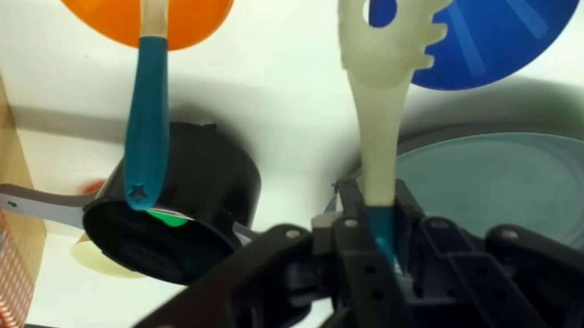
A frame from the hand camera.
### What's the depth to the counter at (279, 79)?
11.2 inches

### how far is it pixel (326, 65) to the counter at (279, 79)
1.3 inches

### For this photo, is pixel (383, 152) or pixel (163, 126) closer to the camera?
pixel (383, 152)

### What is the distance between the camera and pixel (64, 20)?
10.4 inches

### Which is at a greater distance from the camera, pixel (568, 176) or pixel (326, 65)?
pixel (568, 176)

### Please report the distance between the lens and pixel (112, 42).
10.7 inches

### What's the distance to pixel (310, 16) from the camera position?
9.8 inches

